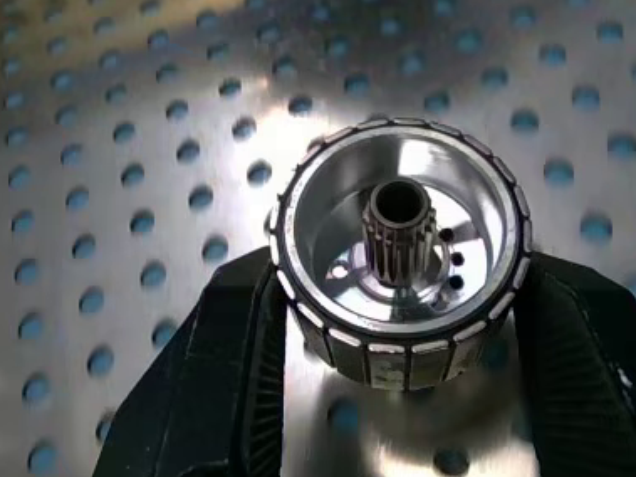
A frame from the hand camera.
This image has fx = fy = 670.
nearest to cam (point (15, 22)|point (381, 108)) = point (381, 108)
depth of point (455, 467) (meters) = 0.110
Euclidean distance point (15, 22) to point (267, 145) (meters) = 0.098
